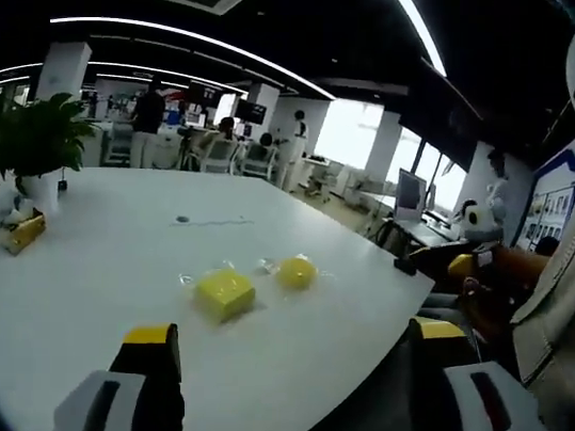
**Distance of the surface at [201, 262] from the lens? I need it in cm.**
46.8 centimeters

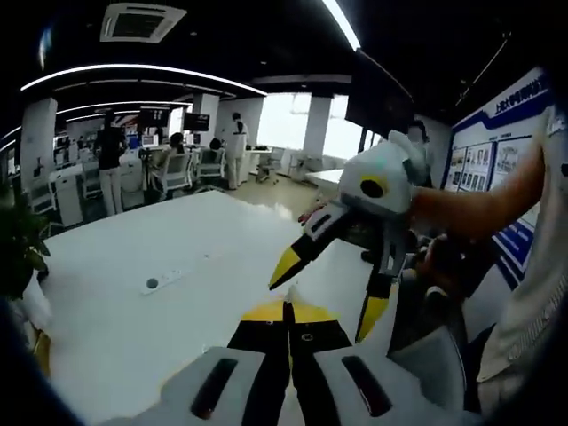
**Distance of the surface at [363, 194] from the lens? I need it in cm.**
16.5 centimeters

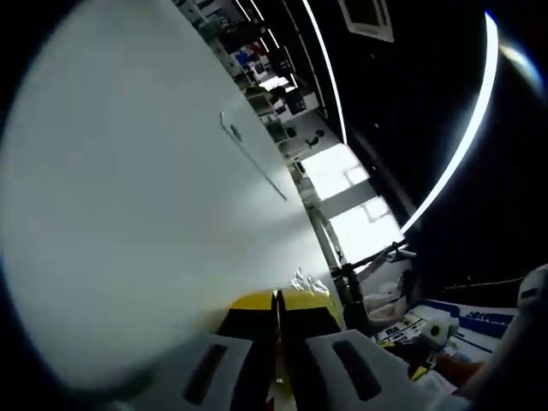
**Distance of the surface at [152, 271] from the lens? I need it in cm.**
6.6 centimeters

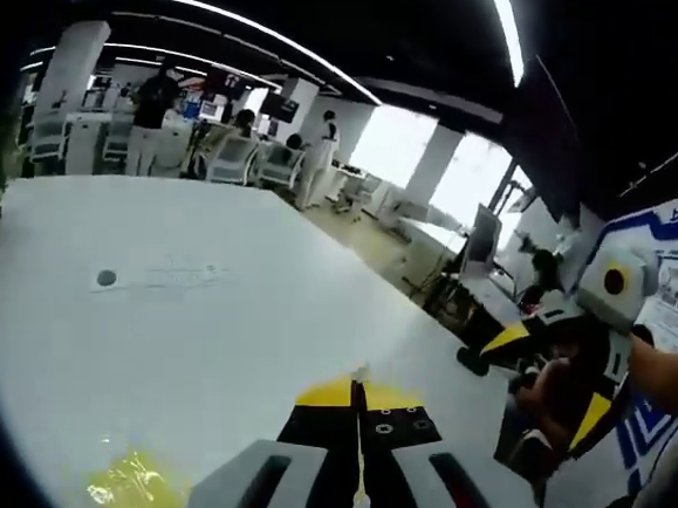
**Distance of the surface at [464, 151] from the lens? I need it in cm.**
404.5 centimeters

